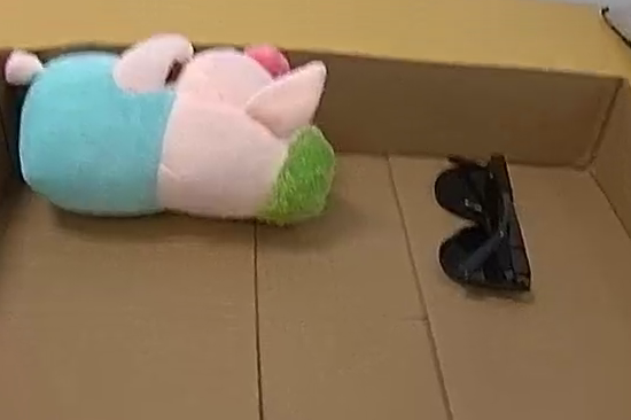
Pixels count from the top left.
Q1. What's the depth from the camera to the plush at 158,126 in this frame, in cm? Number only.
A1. 37.3

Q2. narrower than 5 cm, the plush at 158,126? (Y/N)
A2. N.

